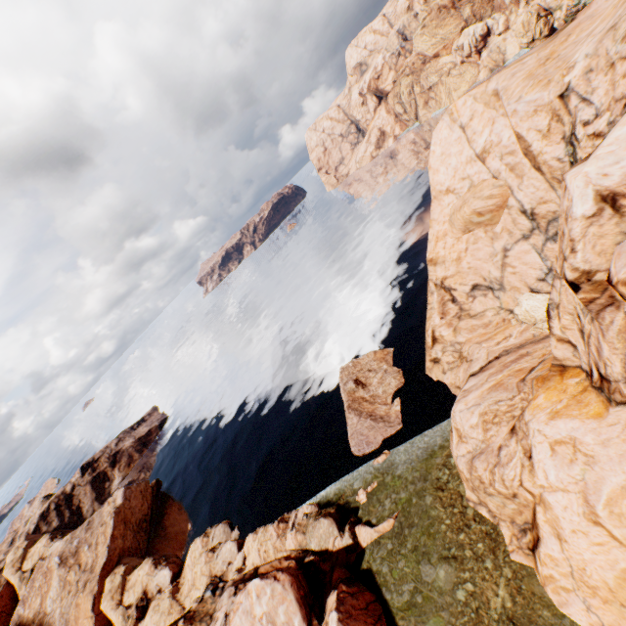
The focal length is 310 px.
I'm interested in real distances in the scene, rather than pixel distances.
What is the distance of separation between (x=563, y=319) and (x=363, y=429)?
78.6 ft

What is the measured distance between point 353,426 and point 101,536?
4652 centimetres

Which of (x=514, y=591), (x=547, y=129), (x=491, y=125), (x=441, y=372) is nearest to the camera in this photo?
(x=514, y=591)

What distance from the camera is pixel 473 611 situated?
16.3 m

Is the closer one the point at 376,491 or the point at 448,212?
the point at 376,491

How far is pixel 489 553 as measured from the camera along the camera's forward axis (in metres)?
17.9

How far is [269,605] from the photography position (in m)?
20.7

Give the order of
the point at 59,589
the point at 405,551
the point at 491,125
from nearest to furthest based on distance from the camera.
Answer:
the point at 405,551 < the point at 491,125 < the point at 59,589

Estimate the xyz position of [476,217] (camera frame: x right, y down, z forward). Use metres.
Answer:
(13.65, -7.95, 26.08)

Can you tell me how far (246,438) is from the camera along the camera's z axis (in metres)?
51.9

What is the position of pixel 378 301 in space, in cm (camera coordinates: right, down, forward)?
(1088, -188, 5238)

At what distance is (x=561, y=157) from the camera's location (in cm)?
1752

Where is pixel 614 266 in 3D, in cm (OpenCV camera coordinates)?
(794, -122, 823)

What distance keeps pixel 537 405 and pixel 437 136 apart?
24.0 m

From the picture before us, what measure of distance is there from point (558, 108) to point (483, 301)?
17371 millimetres

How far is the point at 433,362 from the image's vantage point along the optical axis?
1305 inches

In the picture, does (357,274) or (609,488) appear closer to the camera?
(609,488)

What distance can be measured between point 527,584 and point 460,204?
85.7ft

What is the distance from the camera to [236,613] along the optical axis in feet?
69.4

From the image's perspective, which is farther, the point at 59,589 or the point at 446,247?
the point at 59,589

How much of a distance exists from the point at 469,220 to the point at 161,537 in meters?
61.7

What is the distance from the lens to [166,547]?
46.9 m

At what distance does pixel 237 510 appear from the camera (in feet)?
136
